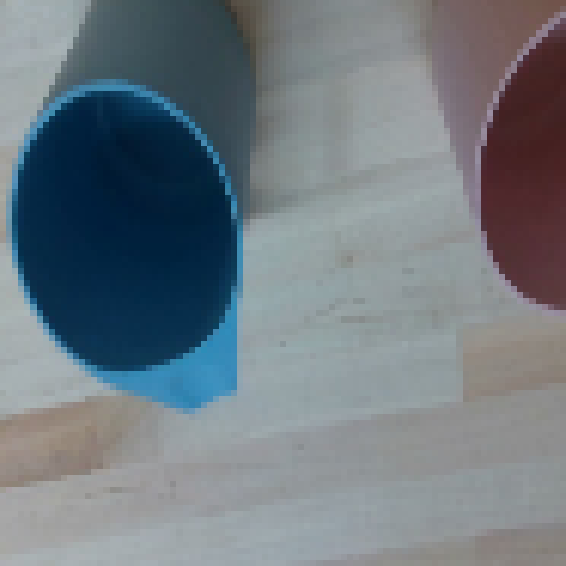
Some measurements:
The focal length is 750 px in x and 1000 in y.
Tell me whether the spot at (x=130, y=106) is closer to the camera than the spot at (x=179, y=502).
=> yes
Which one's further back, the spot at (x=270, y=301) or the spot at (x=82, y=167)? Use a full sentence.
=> Depth comparison of the spot at (x=270, y=301) and the spot at (x=82, y=167): the farther is the spot at (x=270, y=301).
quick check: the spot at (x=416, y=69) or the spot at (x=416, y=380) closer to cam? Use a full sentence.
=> Looking at the spot at (x=416, y=69) and the spot at (x=416, y=380), the camera sits closer to the spot at (x=416, y=69).
